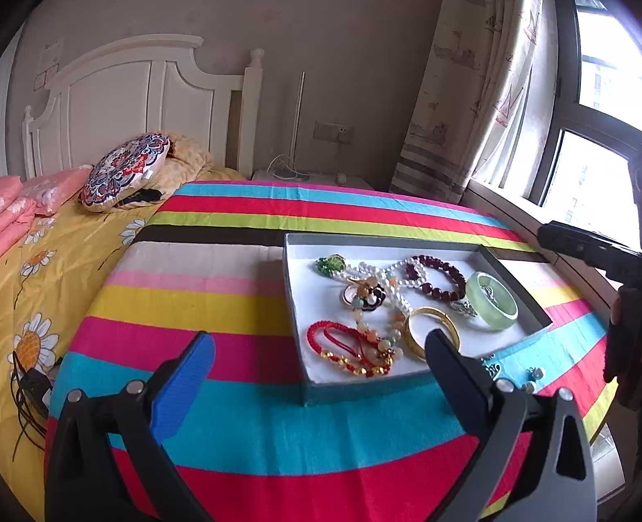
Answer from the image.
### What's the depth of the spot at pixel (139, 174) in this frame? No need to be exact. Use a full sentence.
The image puts the spot at pixel (139, 174) at a depth of 23 inches.

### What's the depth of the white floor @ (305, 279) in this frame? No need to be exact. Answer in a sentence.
The distance between the camera and the white floor @ (305, 279) comes out to 10 inches.

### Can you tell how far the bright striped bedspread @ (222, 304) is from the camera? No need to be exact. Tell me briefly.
The bright striped bedspread @ (222, 304) sits 8 inches from the camera.

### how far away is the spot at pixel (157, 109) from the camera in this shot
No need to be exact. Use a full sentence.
The range from the camera to the spot at pixel (157, 109) is 31 inches.

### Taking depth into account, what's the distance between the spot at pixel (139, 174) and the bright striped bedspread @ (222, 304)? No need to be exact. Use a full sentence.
The estimated distance from the bright striped bedspread @ (222, 304) to the spot at pixel (139, 174) is 26 inches.

